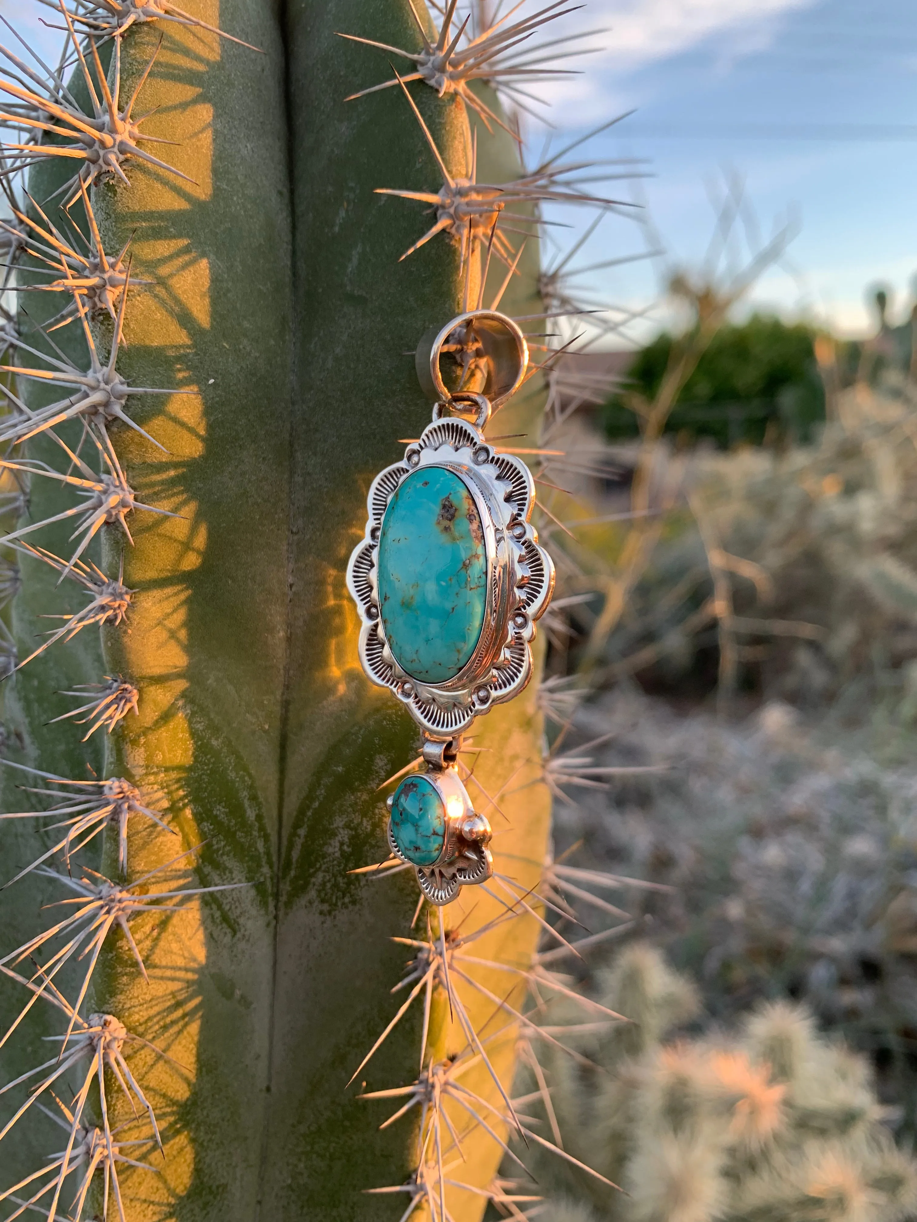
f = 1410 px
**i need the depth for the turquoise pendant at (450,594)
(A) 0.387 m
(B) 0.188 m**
B

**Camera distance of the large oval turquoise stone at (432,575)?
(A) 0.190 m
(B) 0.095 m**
A

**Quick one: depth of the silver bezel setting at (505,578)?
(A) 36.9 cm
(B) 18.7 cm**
B

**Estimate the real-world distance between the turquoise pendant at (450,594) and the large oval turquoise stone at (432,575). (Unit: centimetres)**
0.4 cm

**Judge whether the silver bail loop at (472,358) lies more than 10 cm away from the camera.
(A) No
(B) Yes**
B

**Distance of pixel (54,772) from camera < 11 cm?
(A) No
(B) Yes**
A

